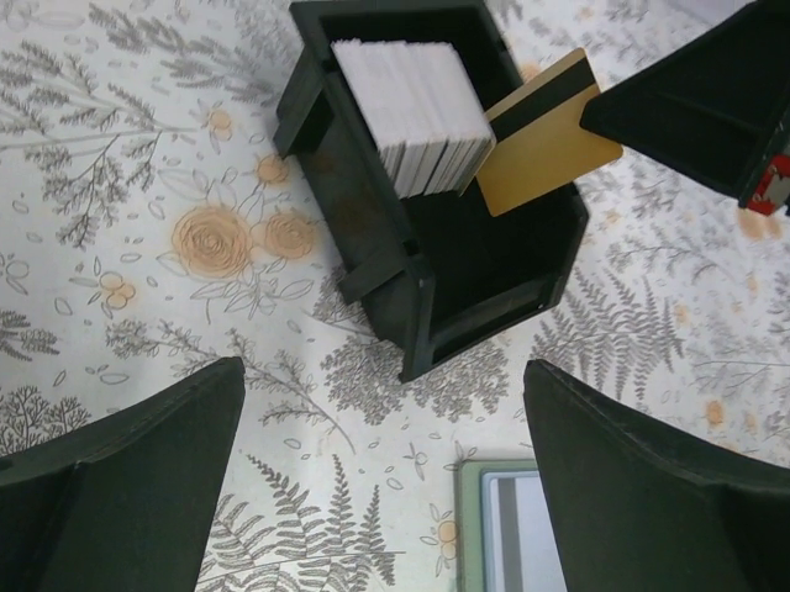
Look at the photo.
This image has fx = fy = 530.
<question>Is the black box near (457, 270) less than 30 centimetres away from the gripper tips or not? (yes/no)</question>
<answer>Yes.</answer>
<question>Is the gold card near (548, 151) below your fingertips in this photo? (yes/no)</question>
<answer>No.</answer>
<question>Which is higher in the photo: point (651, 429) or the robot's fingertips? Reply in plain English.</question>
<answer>The robot's fingertips are higher in the photo.</answer>
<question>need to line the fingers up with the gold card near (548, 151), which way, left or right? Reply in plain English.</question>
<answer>To line up with the gold card near (548, 151), the gripper must shift right.</answer>
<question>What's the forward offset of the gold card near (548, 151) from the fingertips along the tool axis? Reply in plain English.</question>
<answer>Looking down the gripper's axis, the fingertips are behind the gold card near (548, 151) by 142 millimetres.</answer>
